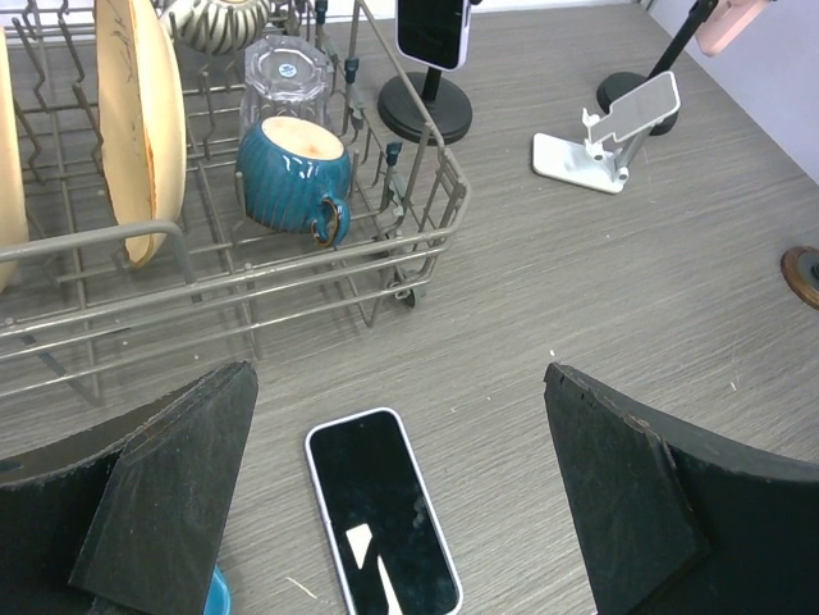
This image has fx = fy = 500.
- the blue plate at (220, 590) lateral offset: 11 cm left
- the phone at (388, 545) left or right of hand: Left
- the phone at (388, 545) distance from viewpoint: 34 cm
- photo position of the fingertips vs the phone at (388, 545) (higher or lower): Higher
